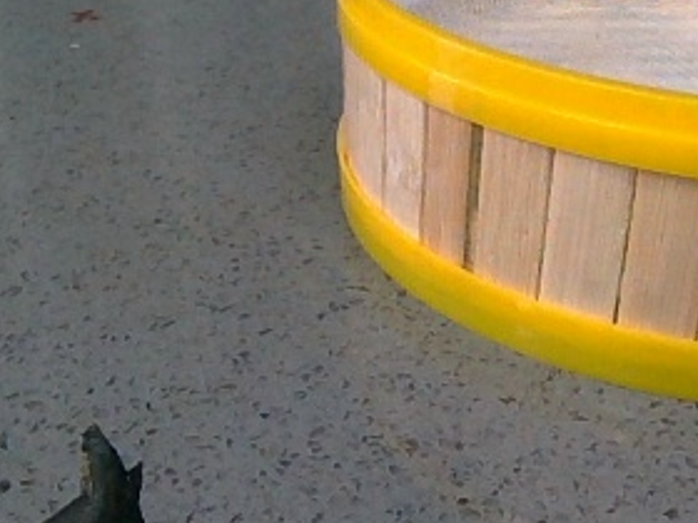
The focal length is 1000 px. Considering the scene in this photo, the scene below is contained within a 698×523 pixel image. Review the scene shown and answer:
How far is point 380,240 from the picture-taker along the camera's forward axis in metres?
0.251

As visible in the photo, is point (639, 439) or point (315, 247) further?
point (315, 247)

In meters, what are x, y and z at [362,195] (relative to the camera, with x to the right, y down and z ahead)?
(0.004, -0.017, 0.258)

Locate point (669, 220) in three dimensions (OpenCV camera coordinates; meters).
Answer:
(0.063, -0.008, 0.191)

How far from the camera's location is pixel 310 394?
215 mm

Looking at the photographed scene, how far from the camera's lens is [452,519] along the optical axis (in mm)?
182

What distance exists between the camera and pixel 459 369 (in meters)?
0.222

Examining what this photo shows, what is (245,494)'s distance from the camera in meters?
0.189

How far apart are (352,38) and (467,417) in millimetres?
96

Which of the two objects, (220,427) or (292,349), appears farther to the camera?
(292,349)

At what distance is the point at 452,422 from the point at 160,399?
6.2cm

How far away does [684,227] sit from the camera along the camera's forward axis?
19.1 cm

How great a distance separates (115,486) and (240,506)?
93 mm

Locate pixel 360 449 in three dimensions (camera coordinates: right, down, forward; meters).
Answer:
(0.003, 0.038, 0.199)

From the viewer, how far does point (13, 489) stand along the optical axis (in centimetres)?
19.2

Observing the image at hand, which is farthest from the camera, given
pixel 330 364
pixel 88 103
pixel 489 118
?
pixel 88 103

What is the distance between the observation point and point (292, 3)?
467 millimetres

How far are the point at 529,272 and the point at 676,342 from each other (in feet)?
0.114

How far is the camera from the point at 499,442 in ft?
0.655

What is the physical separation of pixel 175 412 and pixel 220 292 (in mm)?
46

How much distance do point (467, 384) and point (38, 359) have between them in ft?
0.312

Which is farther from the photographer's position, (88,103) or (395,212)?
(88,103)

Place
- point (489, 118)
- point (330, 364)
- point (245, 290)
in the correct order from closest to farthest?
point (489, 118) < point (330, 364) < point (245, 290)
